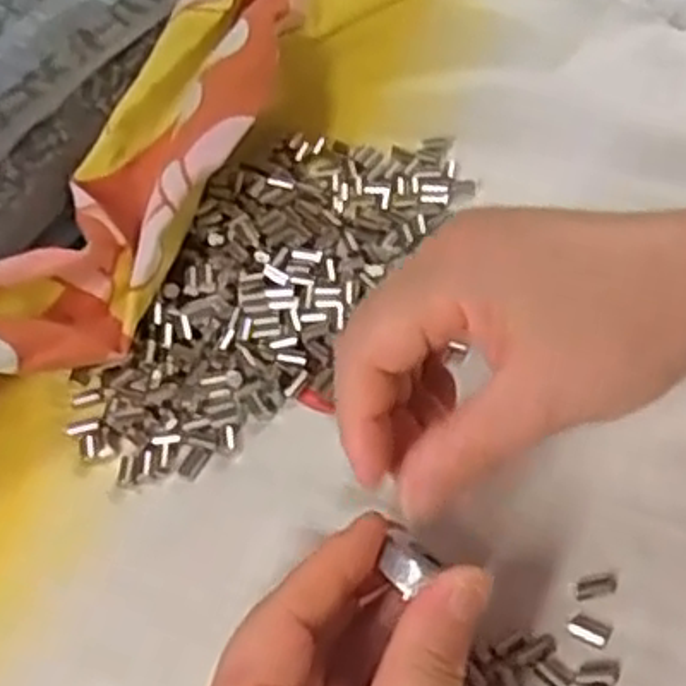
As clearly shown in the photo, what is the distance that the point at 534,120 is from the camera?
0.407 metres

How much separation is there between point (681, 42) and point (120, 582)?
0.321m

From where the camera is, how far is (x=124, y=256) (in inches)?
15.16

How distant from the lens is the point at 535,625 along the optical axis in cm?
29.9

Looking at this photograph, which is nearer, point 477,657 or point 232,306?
point 477,657

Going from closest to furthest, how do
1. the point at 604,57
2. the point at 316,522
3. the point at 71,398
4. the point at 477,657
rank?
the point at 477,657 → the point at 316,522 → the point at 71,398 → the point at 604,57

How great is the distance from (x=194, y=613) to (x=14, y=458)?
0.093 m

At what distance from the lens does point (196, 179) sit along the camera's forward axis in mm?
371

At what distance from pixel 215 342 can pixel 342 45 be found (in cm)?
14.3

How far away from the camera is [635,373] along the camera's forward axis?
256 millimetres

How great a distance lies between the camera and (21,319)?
0.354m

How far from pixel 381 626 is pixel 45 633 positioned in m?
0.111

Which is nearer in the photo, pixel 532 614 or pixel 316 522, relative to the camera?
pixel 532 614

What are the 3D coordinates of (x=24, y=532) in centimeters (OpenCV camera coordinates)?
(-10.6, 6.3, 34.8)

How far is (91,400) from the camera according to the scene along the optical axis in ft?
1.222

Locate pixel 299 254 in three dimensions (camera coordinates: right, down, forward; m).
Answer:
(-0.016, -0.035, 0.388)

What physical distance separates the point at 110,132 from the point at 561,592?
9.54 inches

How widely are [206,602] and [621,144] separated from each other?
0.234 metres

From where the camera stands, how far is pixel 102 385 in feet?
1.231

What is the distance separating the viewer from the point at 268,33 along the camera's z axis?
386 mm

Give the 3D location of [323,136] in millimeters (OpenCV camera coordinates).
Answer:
(-8, -90, 431)

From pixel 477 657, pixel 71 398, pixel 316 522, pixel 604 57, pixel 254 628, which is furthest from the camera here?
pixel 604 57

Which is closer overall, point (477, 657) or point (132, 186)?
point (477, 657)
